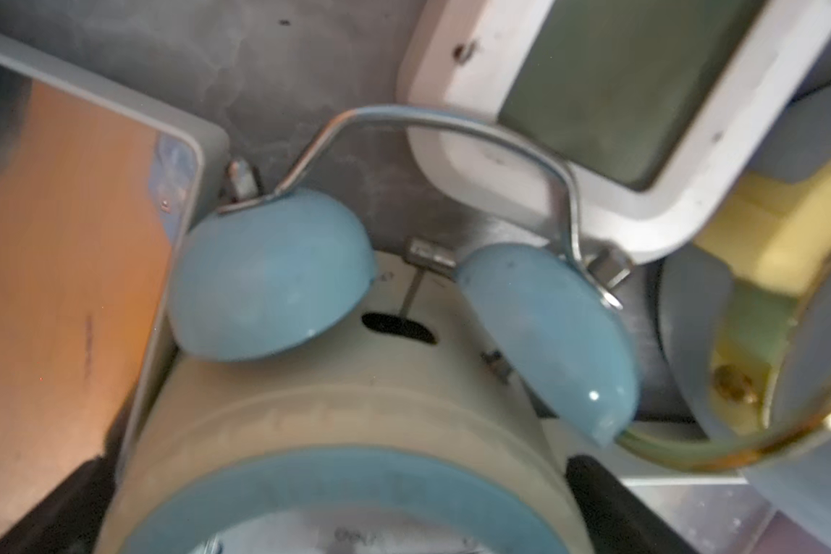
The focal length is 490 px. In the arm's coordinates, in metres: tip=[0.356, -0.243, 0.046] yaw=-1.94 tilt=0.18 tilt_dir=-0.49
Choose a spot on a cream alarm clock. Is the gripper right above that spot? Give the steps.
Cream alarm clock: pixel (339, 459)
Going straight down, the gripper lands at: (344, 484)
Offset right in the picture ≈ -0.001 m
Offset up in the picture ≈ 0.030 m
Picture right, in the arm's axes = (cos(yaw), sin(yaw)) = (cos(-1.94), sin(-1.94)) = (-0.361, -0.933)
Picture up, in the arm's axes = (-sin(yaw), cos(yaw)) = (0.933, -0.361)
Move = offset right · picture right + offset up · picture up = -0.001 · (-0.361, -0.933) + 0.030 · (0.933, -0.361) = (0.028, -0.010) m
Goal = tip + move = (0.356, -0.243) + (0.028, -0.010) = (0.384, -0.253) m
Distance to move = √(0.028² + (-0.010)²) = 0.030 m
Lined up (within 0.02 m)? 0.030 ≥ 0.02, so no
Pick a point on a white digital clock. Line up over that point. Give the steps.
White digital clock: pixel (638, 7)
Going straight down, the gripper lands at: (344, 484)
Offset right in the picture ≈ 0.043 m
Offset up in the picture ≈ 0.082 m
Picture right, in the arm's axes = (cos(yaw), sin(yaw)) = (cos(-1.94), sin(-1.94)) = (-0.361, -0.933)
Picture up, in the arm's axes = (-sin(yaw), cos(yaw)) = (0.933, -0.361)
Move = offset right · picture right + offset up · picture up = 0.043 · (-0.361, -0.933) + 0.082 · (0.933, -0.361) = (0.061, -0.070) m
Goal = tip + move = (0.356, -0.243) + (0.061, -0.070) = (0.417, -0.313) m
Distance to move = √(0.061² + (-0.070)²) = 0.093 m
Lined up already (within 0.02 m)? 0.093 ≥ 0.02, so no
